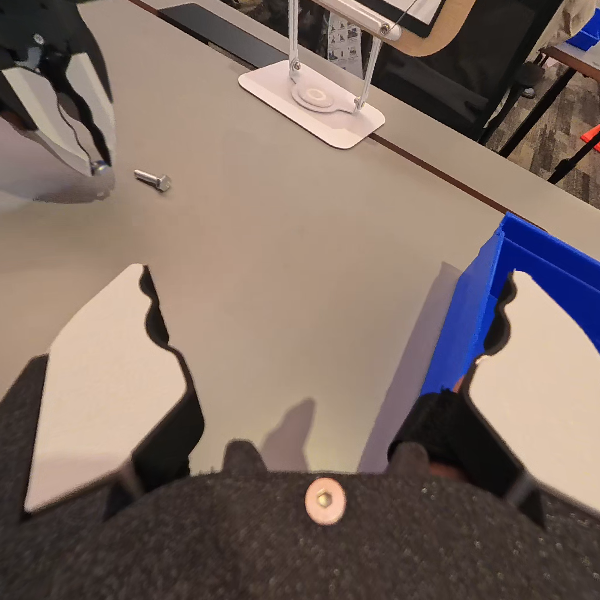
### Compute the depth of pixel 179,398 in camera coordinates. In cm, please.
7.2cm

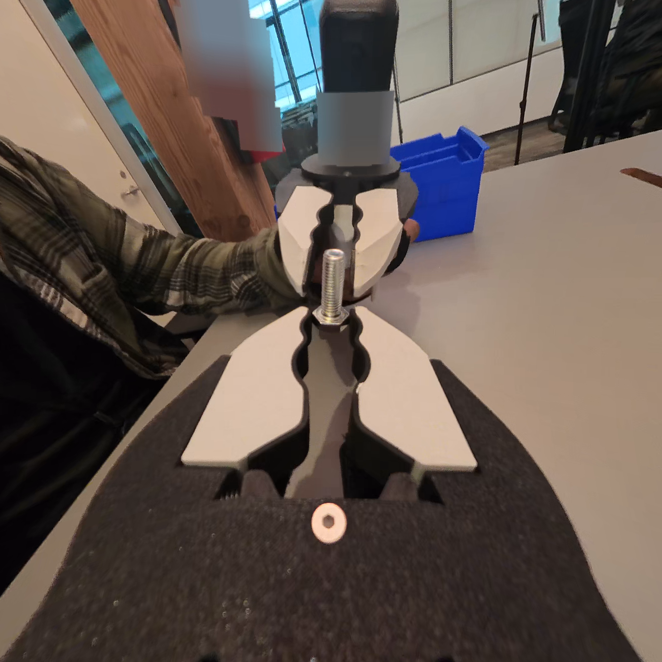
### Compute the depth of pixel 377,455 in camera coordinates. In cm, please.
6.9cm

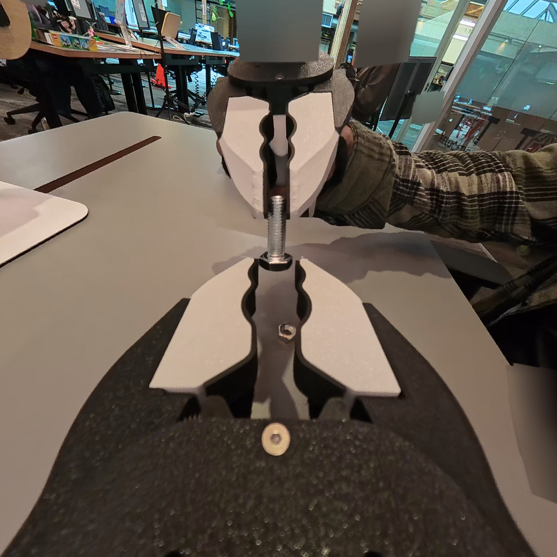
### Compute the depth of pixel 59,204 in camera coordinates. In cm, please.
29.7cm

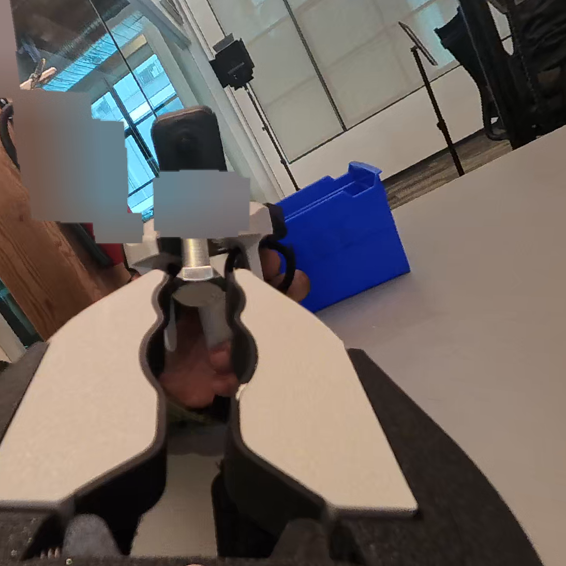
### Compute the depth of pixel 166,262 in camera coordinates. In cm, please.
16.1cm

